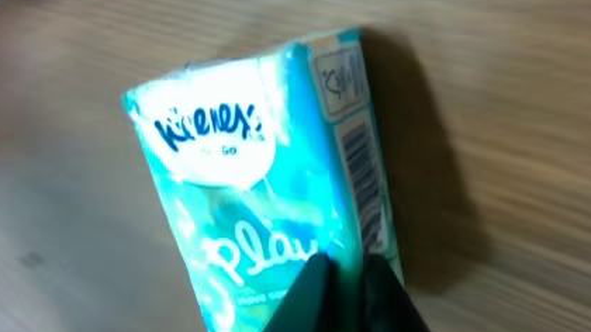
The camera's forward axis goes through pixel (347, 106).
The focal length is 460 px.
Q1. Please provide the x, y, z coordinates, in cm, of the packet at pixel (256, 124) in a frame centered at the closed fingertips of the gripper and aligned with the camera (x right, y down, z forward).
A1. (-1.6, -3.2, -1.2)

